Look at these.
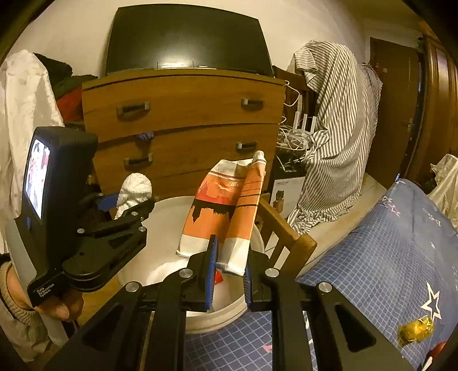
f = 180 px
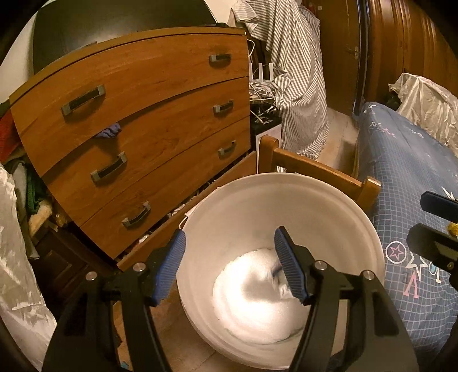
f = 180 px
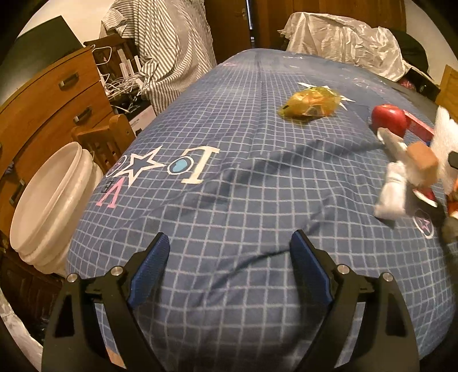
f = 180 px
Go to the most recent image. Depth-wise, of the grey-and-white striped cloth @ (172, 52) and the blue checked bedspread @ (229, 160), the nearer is the blue checked bedspread.
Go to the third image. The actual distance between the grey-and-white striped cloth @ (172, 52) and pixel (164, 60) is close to 0.083m.
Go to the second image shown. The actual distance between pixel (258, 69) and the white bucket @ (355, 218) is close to 1.141m.
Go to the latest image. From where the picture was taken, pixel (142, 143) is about 0.220m away.
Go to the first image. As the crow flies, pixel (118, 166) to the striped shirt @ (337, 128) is 1.243m.
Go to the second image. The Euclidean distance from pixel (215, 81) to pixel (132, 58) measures 0.294m.
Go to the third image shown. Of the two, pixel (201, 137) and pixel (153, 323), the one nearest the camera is pixel (153, 323).
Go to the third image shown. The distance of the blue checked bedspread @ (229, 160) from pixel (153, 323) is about 0.157m.
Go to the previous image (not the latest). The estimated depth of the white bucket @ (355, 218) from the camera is 0.189m.
